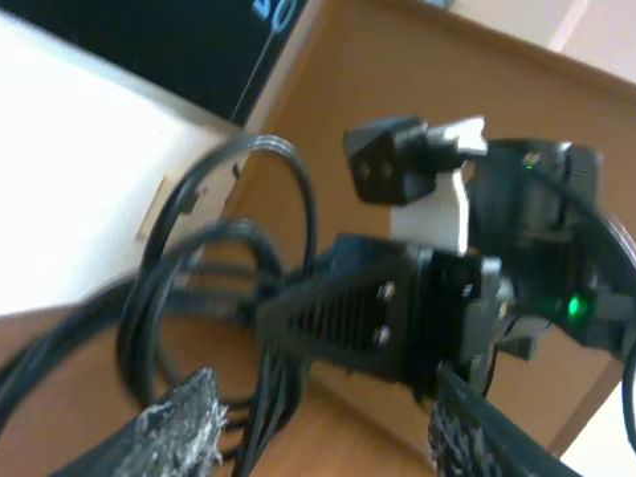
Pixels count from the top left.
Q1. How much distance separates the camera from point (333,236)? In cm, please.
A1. 93.4 cm.

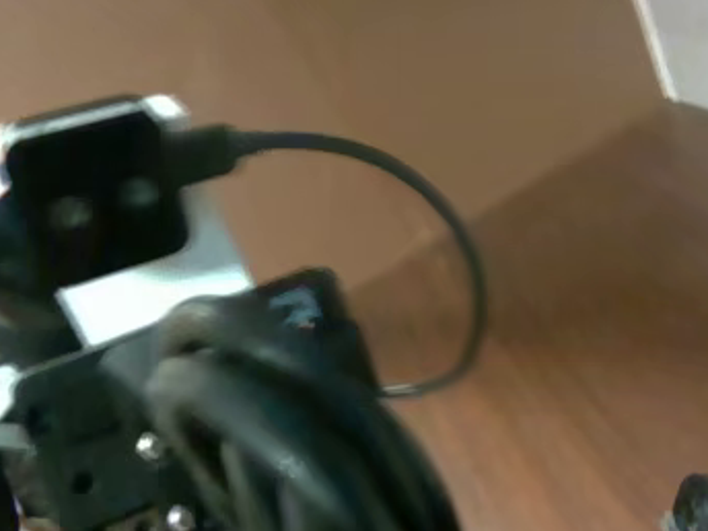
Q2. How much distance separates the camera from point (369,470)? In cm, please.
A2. 9.9 cm.

